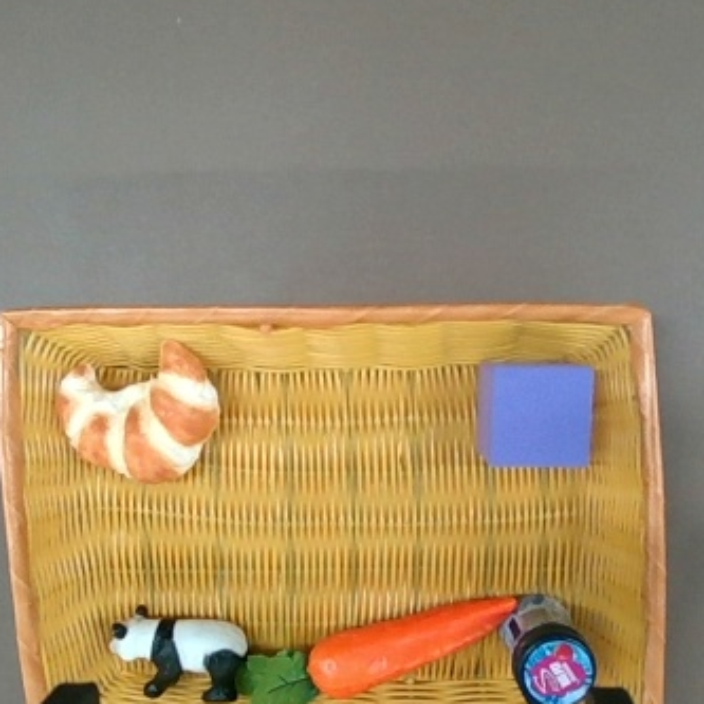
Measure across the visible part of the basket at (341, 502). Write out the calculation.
Actual size: about 39.3 cm
Opposite edges: (9, 538), (662, 532)
Size in the image = sqrt((662 - 9)^2 + (538 - 532)^2) = 653 px
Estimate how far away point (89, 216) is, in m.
0.54
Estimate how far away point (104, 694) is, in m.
0.54
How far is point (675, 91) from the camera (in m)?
0.54
